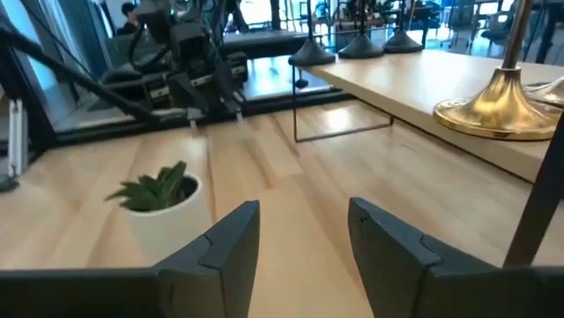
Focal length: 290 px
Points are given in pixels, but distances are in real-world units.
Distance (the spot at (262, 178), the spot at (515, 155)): 0.316m
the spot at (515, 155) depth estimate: 0.137m
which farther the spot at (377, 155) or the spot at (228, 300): The spot at (377, 155)
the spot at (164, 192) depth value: 0.258m
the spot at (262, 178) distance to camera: 0.418m
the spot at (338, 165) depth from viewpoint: 0.435m
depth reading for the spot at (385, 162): 0.432m
